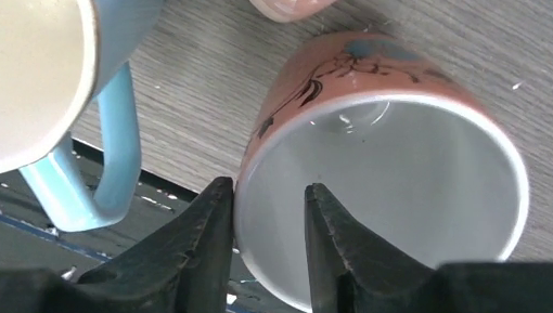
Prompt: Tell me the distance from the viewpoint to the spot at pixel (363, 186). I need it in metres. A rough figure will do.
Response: 0.20

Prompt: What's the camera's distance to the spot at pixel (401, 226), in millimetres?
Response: 181

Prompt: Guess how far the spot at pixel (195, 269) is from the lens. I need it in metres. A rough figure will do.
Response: 0.08

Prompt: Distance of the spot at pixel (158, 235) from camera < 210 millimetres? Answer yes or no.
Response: yes

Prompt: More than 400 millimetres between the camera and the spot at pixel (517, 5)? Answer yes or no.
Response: no

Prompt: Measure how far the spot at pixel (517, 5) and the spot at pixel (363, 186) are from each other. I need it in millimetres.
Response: 104

